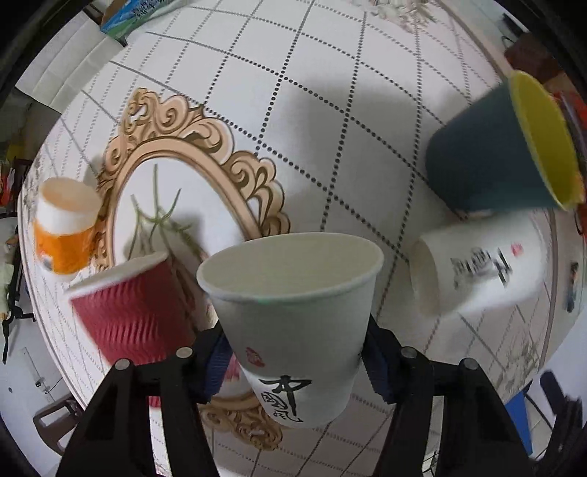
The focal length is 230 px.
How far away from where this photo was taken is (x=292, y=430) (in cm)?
17.9

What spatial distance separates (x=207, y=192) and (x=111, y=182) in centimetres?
12.1

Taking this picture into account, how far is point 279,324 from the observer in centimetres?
6.4

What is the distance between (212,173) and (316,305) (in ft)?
0.456

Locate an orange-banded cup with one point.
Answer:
(64, 228)

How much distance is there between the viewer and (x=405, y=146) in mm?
146

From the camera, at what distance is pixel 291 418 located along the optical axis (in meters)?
0.086

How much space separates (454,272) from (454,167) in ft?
0.206

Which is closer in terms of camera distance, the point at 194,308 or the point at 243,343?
the point at 243,343

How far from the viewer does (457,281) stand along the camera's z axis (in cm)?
9.9

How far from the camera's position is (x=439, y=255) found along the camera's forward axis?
0.350ft

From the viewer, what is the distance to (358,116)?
14.6 cm

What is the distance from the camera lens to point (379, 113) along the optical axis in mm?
145

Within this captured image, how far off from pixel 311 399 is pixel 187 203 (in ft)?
0.518

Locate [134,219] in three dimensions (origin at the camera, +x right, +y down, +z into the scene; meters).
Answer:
(-0.145, -0.027, 0.165)

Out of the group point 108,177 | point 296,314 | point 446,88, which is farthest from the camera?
point 108,177

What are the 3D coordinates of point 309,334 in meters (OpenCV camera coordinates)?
(0.005, 0.026, 0.066)

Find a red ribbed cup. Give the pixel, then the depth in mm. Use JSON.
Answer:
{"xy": [132, 304], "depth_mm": 102}

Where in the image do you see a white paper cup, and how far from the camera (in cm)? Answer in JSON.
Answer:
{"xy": [294, 312], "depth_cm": 6.2}

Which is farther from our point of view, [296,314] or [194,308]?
[194,308]
